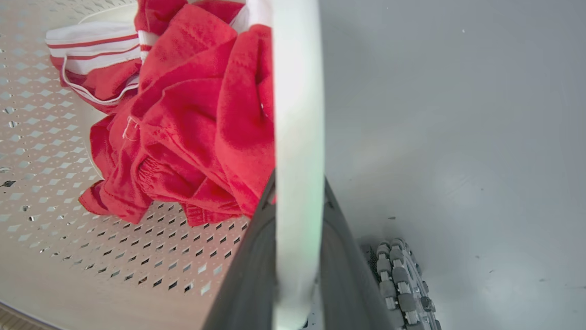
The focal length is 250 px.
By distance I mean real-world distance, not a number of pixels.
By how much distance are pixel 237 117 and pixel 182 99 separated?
0.046 meters

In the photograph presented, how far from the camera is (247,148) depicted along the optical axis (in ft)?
0.464

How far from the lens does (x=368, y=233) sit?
43.7 cm

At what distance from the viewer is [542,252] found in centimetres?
37.4

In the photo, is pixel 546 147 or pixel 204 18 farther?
pixel 546 147

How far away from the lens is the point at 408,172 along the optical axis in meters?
0.370

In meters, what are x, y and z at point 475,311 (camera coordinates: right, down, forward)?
(0.334, 0.269, 0.458)

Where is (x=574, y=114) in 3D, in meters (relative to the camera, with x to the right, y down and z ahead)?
(0.337, -0.060, 0.285)

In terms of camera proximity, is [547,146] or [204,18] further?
[547,146]

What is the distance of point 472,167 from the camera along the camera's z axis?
0.342 metres

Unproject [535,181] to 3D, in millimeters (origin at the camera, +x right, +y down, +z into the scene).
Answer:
(325, 23, 329)

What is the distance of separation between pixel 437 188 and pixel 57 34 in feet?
1.641

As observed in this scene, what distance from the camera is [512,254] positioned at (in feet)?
1.269

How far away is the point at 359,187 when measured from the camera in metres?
0.402

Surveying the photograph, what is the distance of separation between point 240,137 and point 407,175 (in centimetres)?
30.4

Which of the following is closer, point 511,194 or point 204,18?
point 204,18

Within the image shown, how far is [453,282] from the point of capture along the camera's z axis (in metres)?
0.440

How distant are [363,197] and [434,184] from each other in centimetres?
10.5

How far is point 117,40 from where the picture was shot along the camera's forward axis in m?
0.251

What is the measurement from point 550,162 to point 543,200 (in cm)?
5.8

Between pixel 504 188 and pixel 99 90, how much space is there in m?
0.518
